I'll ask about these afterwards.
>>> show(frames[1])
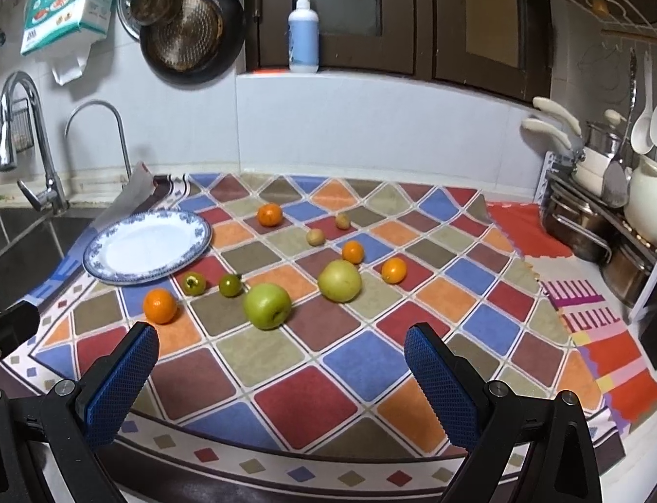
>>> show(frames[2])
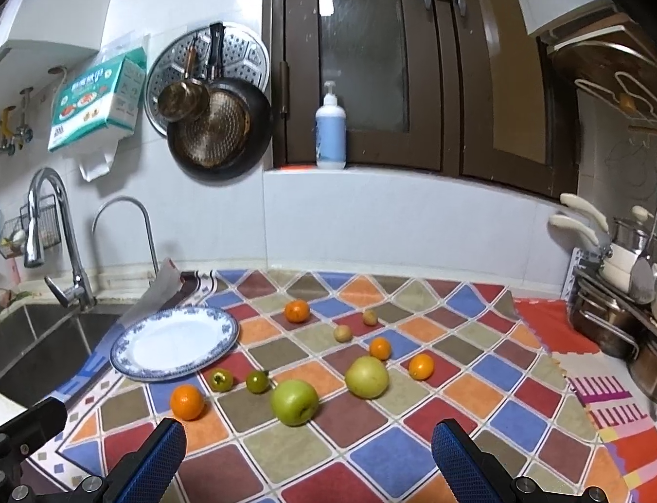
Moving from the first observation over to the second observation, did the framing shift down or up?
up

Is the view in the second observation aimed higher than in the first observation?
yes

